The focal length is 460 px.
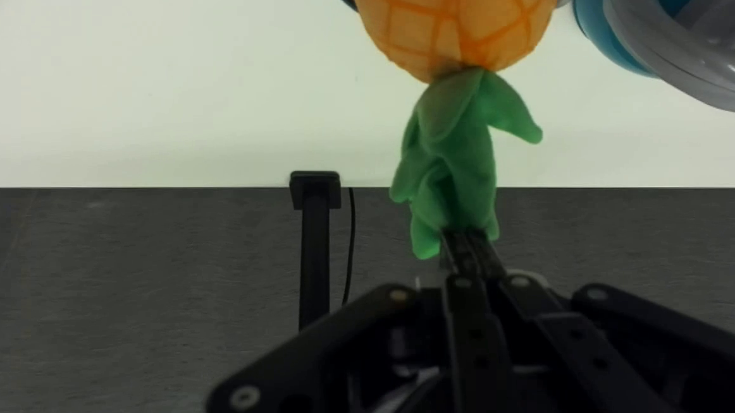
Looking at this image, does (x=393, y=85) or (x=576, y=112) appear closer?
(x=393, y=85)

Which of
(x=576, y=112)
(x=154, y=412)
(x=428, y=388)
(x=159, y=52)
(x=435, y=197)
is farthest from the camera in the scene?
(x=154, y=412)

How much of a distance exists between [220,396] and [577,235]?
37.01 inches

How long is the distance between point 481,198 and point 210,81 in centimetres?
24.3

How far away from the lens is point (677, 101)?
36.4cm

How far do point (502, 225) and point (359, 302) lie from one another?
2.787 ft

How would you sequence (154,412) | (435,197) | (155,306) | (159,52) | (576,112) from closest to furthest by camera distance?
(435,197)
(159,52)
(576,112)
(154,412)
(155,306)

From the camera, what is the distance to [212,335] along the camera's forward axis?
0.828 m

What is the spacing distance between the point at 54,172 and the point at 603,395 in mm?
444

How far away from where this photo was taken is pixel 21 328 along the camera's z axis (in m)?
0.841

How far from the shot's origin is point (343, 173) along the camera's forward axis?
415 millimetres

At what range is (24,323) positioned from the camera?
844mm

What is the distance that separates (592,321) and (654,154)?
375mm

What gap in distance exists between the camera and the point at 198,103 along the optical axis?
0.344 metres

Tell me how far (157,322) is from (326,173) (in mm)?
597

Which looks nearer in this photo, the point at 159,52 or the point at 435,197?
the point at 435,197

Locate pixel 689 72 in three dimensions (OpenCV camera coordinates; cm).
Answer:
(15.0, -6.2, 21.2)

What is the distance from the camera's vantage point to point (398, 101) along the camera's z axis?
34.9cm

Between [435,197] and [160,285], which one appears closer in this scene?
[435,197]

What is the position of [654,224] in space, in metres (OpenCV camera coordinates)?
(0.581, 0.036, 0.926)

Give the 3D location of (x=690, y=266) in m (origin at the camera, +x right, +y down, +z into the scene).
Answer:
(0.624, 0.116, 0.884)

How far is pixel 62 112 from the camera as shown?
346 mm

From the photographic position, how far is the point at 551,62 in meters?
0.327
